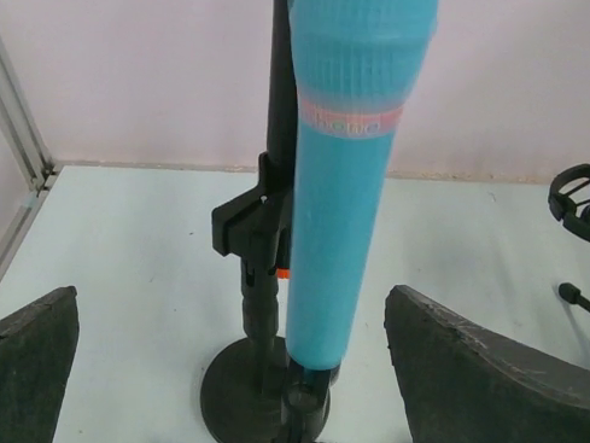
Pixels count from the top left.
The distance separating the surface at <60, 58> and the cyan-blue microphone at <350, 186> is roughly 502 mm.
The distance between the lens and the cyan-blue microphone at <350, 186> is 197 mm.
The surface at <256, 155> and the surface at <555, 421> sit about 605 mm from each other.
